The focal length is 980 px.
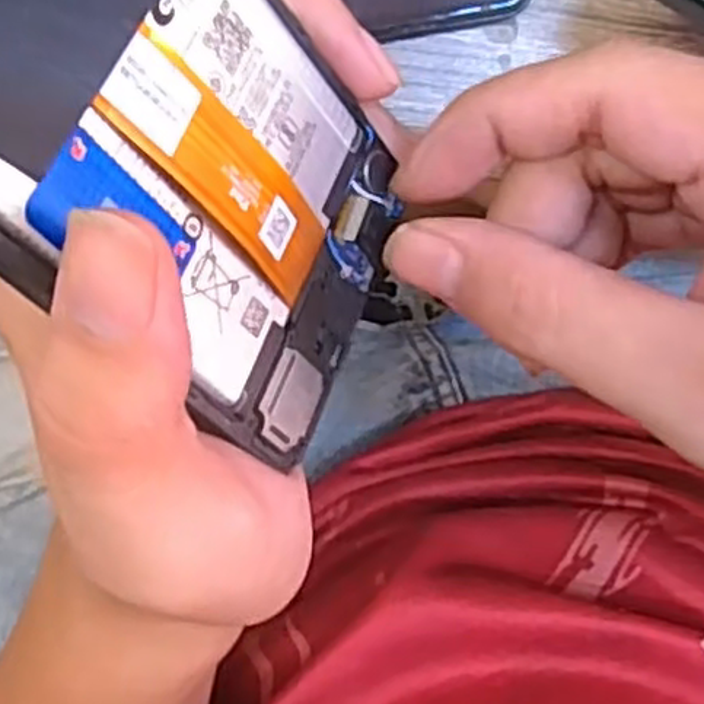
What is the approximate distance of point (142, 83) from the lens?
0.151 meters

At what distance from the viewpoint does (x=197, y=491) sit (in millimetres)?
163

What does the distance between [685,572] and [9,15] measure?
11.98 inches

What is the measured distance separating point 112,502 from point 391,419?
1.020ft

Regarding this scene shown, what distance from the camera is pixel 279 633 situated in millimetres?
383

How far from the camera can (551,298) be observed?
0.635ft

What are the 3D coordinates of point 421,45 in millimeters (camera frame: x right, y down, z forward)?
(22, -94, 290)

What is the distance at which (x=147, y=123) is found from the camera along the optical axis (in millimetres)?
153

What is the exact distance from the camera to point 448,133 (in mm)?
202

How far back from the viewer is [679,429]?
18.6 centimetres

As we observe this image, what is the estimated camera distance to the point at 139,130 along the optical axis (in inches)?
5.97

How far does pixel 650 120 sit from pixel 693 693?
199mm

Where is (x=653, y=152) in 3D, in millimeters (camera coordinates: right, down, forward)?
(56, -38, 182)

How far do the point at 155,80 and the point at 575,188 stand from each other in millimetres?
98

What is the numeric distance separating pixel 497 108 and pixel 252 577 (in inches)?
3.98

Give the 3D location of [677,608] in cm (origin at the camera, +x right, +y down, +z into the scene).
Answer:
(10.4, 7.9, 34.4)

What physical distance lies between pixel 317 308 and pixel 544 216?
5.4 cm

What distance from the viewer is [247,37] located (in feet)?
0.563
